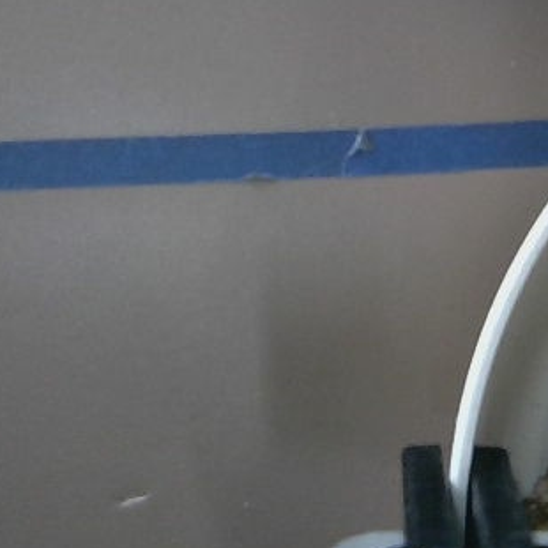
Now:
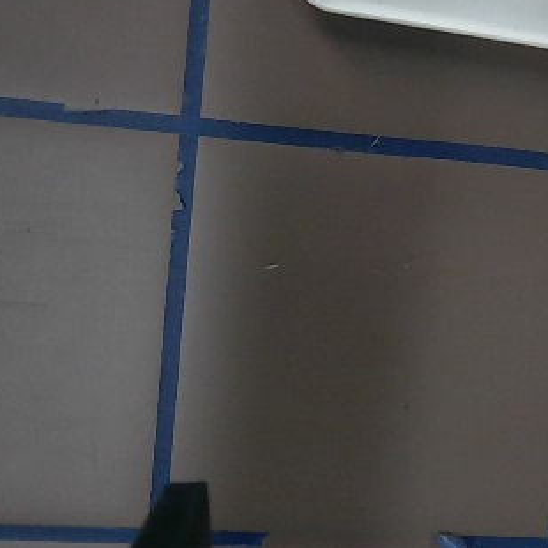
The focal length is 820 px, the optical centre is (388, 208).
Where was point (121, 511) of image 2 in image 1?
out of view
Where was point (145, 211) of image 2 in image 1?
out of view
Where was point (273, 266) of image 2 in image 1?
[135, 501]
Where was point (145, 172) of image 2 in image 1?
out of view
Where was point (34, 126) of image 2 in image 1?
out of view
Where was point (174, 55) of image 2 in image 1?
out of view
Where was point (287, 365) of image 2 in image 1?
out of view
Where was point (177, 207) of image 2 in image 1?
out of view
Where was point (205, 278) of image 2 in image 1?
out of view
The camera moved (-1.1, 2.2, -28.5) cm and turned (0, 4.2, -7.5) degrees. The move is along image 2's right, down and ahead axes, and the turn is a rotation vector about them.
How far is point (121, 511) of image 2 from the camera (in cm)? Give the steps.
Match in image 1: out of view, so can't triangulate
Depth by eye ≈ 46.6 cm
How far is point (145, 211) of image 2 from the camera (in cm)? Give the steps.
Match in image 1: out of view, so can't triangulate
Depth by eye ≈ 44.3 cm
